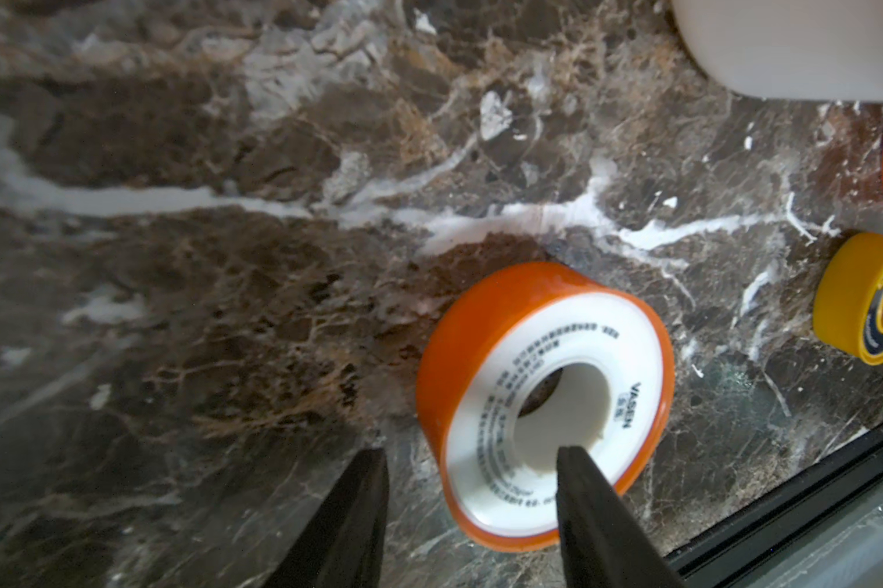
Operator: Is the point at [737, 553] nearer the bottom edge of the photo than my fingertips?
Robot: Yes.
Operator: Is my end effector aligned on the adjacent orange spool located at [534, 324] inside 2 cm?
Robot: No.
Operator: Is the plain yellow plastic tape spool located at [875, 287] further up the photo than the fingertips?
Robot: Yes.
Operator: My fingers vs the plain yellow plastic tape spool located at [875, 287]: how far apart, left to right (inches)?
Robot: 6.7 in to the right.
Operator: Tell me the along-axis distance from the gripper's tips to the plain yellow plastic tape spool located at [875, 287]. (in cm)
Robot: Around 7.7 cm.
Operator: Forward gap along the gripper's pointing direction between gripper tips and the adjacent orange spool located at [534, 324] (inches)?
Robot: Around 0.5 in.
